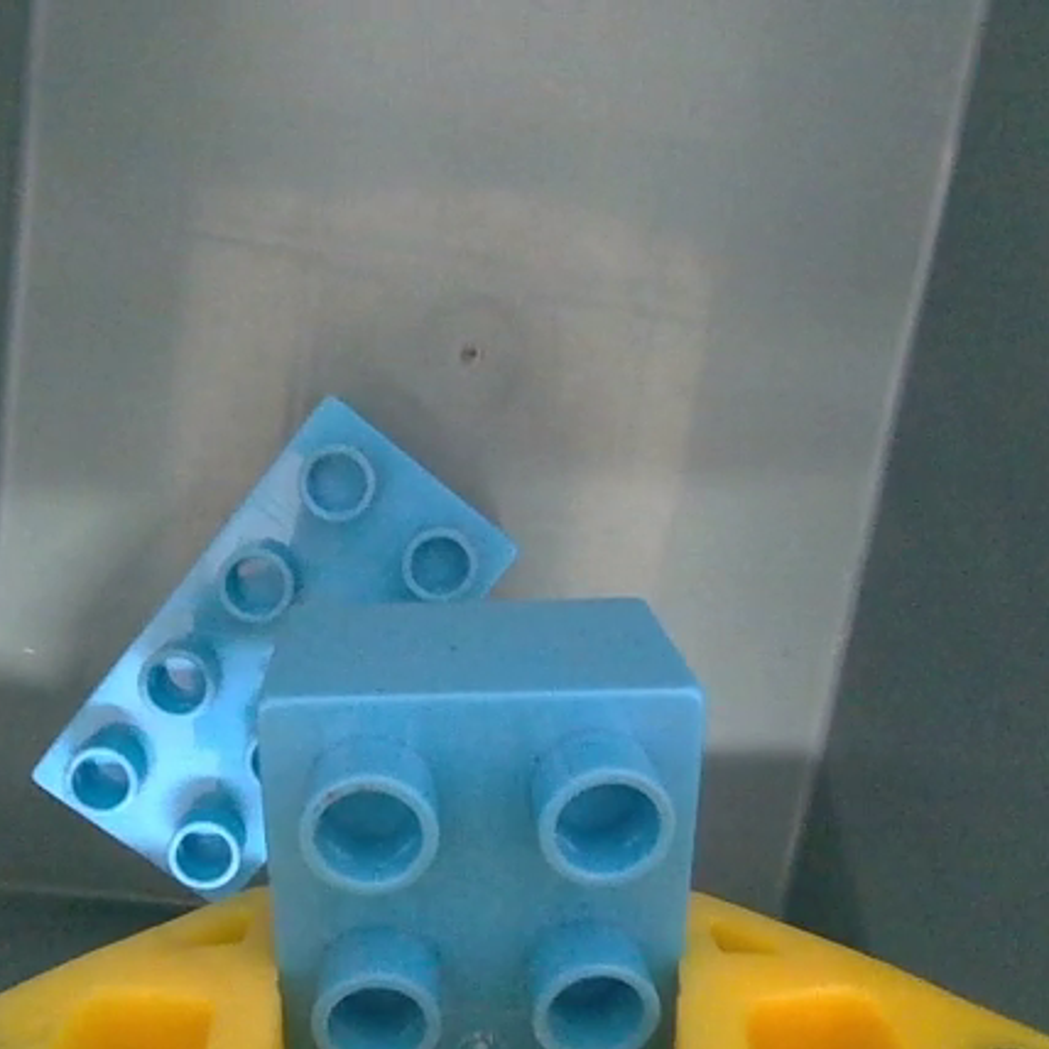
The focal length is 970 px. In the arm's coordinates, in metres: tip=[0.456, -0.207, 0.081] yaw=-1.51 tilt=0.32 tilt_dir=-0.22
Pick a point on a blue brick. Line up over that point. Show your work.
Blue brick: pixel (488, 736)
Spot straight below the gripper: (476, 951)
Offset right in the image ≈ -0.001 m
Offset up in the image ≈ 0.027 m
Image right, in the arm's axes = (cos(yaw), sin(yaw)) = (cos(-1.51), sin(-1.51)) = (0.061, -0.998)
Image up, in the arm's axes = (-sin(yaw), cos(yaw)) = (0.998, 0.061)
Move = offset right * image right + offset up * image up = -0.001 * (0.061, -0.998) + 0.027 * (0.998, 0.061) = (0.027, 0.003) m
Target = tip + move = (0.456, -0.207) + (0.027, 0.003) = (0.483, -0.204) m
Distance to move = sqrt(0.027^2 + 0.003^2) = 0.027 m
Lined up already (within 0.02 m)? 0.027 >= 0.02, so no
